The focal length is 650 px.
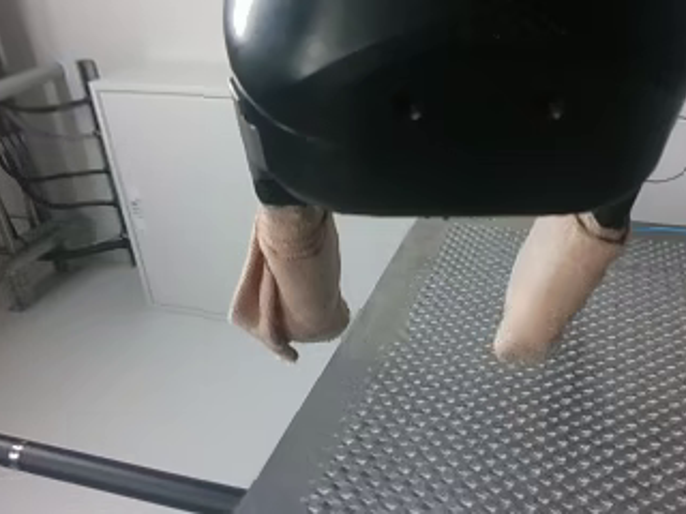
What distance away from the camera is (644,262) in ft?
2.81

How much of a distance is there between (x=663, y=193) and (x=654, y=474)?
39.95 inches

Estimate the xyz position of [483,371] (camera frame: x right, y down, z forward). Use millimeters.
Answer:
(150, 122, 683)

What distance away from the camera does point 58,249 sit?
2.29 m

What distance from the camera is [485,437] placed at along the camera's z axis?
59.9 centimetres

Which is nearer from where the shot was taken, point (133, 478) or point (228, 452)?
point (133, 478)

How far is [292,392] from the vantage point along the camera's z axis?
5.637ft

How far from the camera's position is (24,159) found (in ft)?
7.04

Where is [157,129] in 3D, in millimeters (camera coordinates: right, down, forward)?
(-481, -332, 1755)

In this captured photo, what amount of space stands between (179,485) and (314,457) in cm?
13.1

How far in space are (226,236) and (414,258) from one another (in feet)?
3.44

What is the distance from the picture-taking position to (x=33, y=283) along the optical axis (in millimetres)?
2244

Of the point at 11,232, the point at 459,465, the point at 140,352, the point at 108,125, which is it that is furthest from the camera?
the point at 11,232

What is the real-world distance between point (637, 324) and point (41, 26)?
189.7 cm

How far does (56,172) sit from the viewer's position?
87.04 inches

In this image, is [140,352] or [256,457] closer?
[256,457]

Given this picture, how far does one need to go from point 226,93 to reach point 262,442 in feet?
2.81

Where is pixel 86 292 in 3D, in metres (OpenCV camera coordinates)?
(-0.846, 0.119, 2.234)

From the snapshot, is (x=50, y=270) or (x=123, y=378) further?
(x=50, y=270)

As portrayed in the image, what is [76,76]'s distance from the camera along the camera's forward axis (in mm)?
2030

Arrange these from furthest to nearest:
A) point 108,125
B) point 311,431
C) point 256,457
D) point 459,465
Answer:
point 108,125 → point 256,457 → point 311,431 → point 459,465

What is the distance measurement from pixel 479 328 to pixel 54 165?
1854 millimetres

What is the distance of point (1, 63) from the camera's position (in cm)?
206.5
